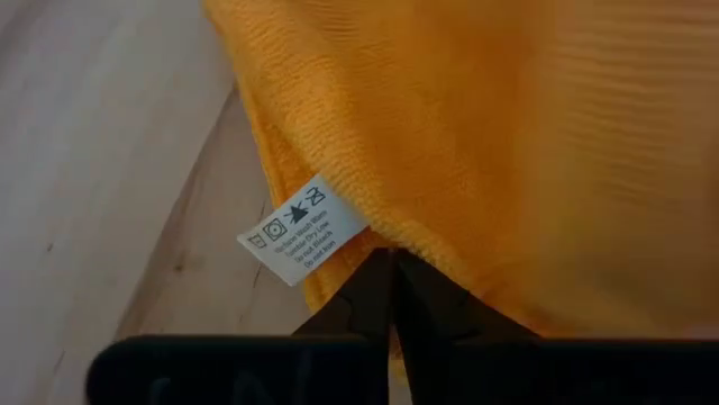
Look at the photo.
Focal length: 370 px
<question>I'm about to grab the white care label. How wide is it? Use mm. Roughly is fine.</question>
<answer>19 millimetres</answer>
<question>How much length does the white care label have? Use mm. Roughly is fine.</question>
<answer>28 millimetres</answer>
<question>Work out how far the white care label is from the camera's viewpoint. Use mm. Roughly is fine.</question>
<answer>101 millimetres</answer>
